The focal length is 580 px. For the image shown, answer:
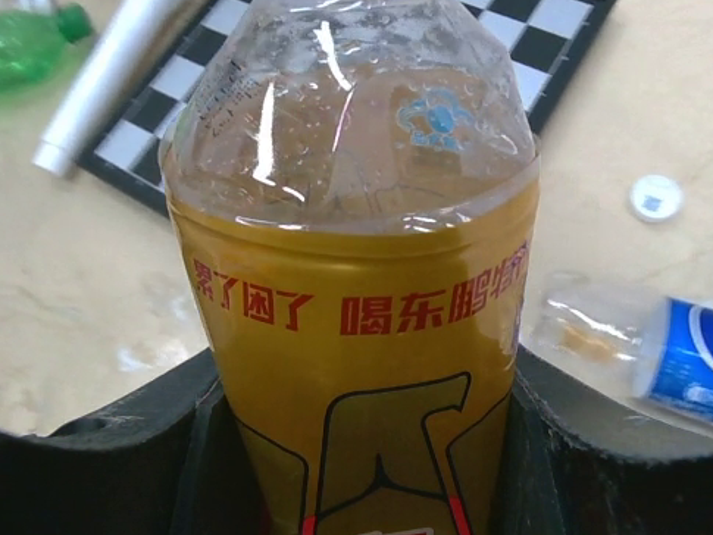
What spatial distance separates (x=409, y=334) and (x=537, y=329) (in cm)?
31.7

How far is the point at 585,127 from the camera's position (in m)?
0.409

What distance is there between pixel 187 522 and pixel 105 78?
488 mm

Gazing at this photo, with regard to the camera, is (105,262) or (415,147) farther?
(105,262)

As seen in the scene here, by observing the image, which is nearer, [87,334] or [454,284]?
[454,284]

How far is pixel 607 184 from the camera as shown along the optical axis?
0.391 metres

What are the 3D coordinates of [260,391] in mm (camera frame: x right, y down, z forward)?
(-13, 17, 80)

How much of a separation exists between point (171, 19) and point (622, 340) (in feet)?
1.512

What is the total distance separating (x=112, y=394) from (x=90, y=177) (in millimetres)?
186

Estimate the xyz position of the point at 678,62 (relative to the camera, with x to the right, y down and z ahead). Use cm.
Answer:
(23.9, -15.2, 41.3)

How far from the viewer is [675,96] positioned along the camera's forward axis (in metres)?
0.404

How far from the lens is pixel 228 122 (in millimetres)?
73

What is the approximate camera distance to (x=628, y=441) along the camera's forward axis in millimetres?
63

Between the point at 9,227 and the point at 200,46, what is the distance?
0.217 m

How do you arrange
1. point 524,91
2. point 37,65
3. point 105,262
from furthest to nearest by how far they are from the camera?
point 37,65, point 105,262, point 524,91

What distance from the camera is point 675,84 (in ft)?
1.336

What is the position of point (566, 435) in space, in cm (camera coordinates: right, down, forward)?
(2.4, 1.9, 6.6)

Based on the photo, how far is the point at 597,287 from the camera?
36.9cm

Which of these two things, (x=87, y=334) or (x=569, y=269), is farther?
(x=87, y=334)

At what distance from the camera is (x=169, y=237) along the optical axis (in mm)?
446

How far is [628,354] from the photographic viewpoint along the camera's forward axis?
0.351 metres

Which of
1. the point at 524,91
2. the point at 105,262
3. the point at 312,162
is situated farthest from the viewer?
the point at 105,262
